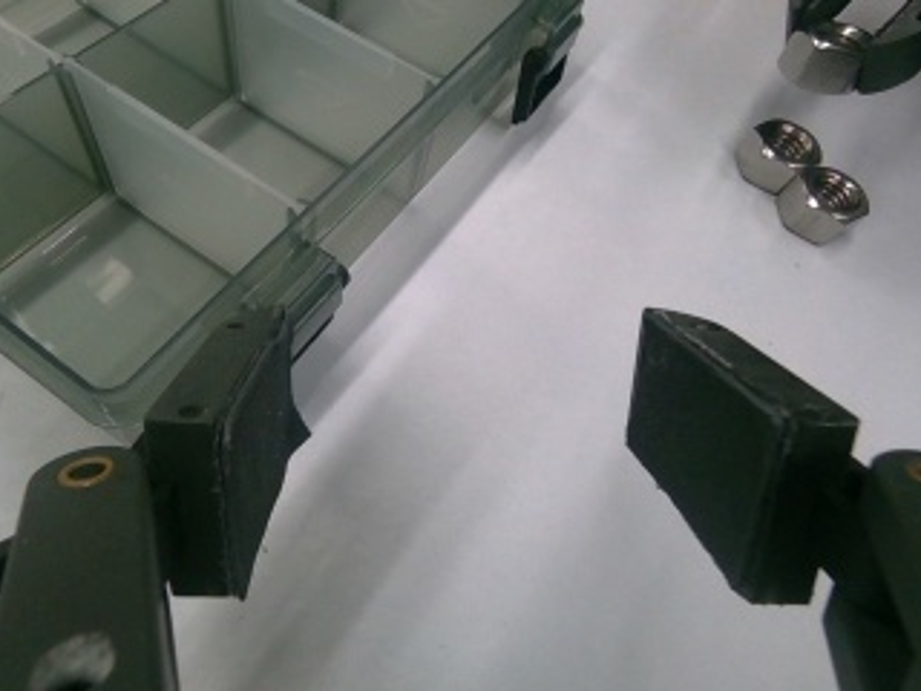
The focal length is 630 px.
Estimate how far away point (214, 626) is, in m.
0.122
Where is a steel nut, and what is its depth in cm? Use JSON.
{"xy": [824, 50], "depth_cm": 16.0}
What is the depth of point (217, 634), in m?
0.122
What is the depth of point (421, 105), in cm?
13.5
